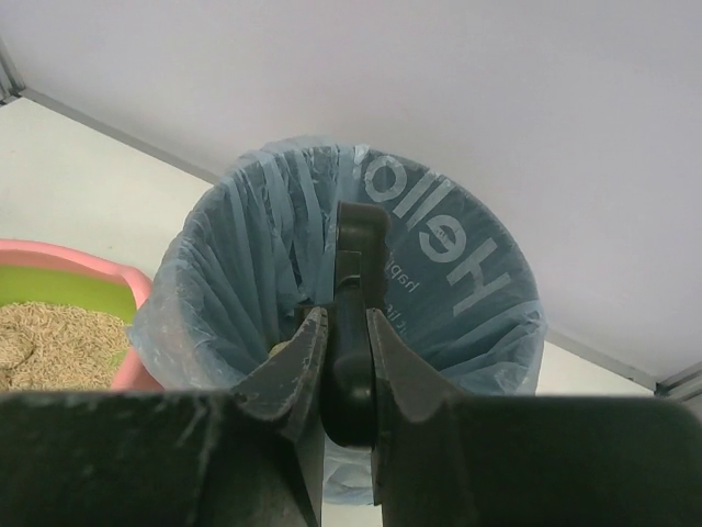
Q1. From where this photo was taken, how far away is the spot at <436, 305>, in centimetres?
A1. 35.8

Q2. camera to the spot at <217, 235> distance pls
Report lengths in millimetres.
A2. 291

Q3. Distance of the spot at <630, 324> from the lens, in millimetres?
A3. 555

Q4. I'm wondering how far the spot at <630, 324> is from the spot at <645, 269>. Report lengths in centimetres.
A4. 9.9

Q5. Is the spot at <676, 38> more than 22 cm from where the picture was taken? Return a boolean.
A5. true

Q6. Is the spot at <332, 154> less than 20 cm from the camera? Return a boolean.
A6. false

